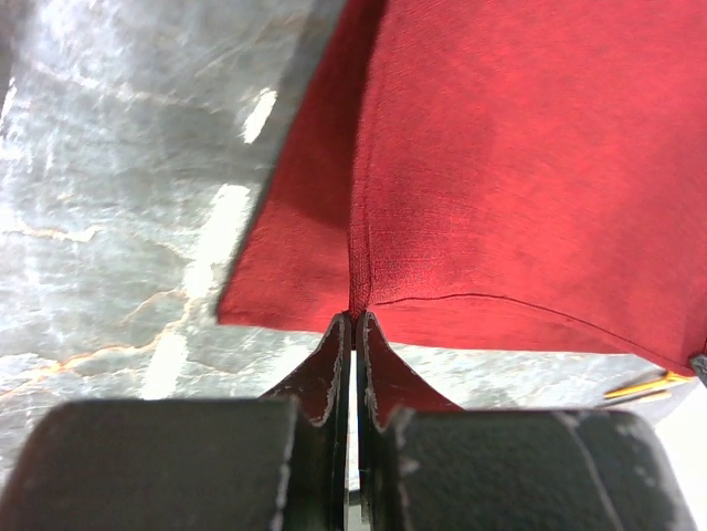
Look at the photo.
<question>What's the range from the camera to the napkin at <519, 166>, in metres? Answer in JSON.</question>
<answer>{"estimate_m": 0.197}</answer>
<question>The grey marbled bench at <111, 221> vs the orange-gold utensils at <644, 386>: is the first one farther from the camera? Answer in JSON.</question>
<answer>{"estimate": false}</answer>
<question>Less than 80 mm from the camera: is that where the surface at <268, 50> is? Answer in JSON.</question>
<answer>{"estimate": false}</answer>
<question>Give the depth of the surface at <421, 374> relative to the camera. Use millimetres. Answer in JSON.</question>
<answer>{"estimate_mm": 313}</answer>
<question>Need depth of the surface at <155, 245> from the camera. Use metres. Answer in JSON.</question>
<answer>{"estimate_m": 0.174}</answer>
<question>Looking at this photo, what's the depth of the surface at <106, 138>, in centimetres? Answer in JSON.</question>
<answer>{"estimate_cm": 14.6}</answer>
